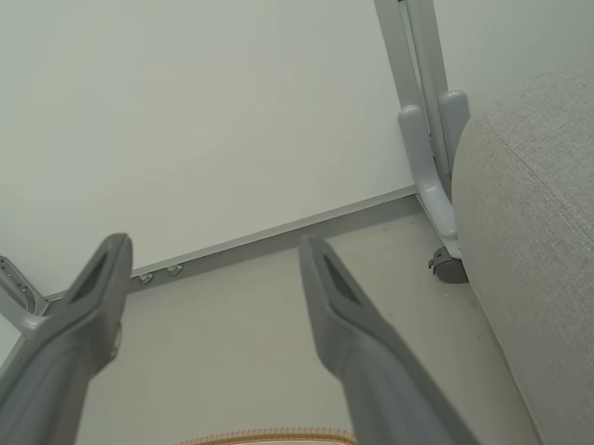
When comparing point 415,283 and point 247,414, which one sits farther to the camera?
point 415,283

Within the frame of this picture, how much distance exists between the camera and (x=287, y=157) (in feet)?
2.67

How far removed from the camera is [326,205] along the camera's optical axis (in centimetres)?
87.9

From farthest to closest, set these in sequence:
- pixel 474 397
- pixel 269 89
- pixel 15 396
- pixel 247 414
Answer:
pixel 269 89
pixel 247 414
pixel 474 397
pixel 15 396

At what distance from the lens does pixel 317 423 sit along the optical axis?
0.62 metres

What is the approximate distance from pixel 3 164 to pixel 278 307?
2.116 ft

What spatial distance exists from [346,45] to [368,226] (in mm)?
372

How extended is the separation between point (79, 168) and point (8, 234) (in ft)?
0.94

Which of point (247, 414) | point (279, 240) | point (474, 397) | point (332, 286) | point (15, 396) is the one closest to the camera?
point (15, 396)

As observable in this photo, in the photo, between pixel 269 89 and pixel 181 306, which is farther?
pixel 181 306

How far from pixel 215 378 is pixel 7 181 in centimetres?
60.5

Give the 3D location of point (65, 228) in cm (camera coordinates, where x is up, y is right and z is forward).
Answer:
(-1.5, -52.3, 87.7)

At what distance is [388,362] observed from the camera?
0.257 ft

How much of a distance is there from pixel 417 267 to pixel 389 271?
0.05m

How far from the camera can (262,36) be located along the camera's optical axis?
686 millimetres

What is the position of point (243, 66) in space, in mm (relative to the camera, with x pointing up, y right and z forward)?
(266, -89, 710)

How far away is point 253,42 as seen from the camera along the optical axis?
27.19 inches

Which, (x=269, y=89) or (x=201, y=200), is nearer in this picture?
(x=269, y=89)

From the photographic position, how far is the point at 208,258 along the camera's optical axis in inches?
40.53

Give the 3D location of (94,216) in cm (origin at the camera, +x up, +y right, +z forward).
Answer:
(1.3, -44.4, 86.2)

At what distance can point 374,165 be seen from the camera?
835 millimetres

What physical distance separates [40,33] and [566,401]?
2.715 feet

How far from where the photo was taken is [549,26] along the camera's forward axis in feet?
2.33
